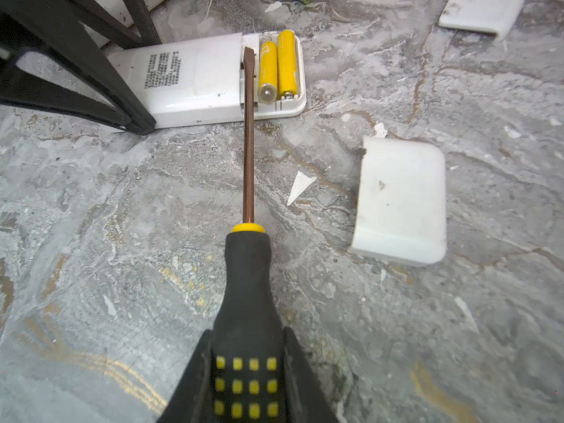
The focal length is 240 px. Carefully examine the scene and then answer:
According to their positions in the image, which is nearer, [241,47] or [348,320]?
[348,320]

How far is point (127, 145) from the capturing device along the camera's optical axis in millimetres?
135

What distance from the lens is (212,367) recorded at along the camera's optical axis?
0.073 meters

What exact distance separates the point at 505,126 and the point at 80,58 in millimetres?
193

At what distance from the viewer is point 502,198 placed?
0.124 meters

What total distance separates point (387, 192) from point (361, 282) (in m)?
0.039

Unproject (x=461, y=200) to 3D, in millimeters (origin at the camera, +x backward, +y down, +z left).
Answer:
(-124, -5, -81)

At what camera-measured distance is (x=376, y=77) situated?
146 mm

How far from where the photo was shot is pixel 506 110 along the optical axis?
13.7 cm

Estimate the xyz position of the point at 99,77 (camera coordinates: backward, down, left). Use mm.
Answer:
(-89, -54, 78)

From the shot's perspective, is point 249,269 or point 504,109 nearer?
point 249,269

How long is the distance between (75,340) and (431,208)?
0.173m

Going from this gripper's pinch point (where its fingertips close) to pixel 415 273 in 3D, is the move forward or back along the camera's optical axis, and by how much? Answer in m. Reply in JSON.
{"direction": "forward", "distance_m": 0.020}

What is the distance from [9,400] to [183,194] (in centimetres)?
12.2

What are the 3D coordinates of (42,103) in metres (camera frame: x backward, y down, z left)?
(-0.094, -0.048, 0.113)

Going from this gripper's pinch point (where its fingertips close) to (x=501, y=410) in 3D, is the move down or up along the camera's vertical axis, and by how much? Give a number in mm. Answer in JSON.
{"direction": "down", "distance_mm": 17}

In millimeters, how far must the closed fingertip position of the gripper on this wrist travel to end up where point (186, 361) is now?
31

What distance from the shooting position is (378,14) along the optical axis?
6.33 inches

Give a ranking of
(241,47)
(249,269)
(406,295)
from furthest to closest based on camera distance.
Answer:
(241,47)
(406,295)
(249,269)

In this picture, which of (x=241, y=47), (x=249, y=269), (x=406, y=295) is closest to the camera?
(x=249, y=269)

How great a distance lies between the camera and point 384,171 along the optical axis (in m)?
0.114

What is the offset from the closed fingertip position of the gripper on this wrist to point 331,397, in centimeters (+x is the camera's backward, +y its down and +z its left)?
(-0.5, 2.0, -3.5)

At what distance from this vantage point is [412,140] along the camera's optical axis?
133 mm

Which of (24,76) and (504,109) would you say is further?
(504,109)

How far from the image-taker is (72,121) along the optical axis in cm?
14.2

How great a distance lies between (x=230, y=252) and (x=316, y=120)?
0.289 ft

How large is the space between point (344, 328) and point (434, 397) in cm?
3.6
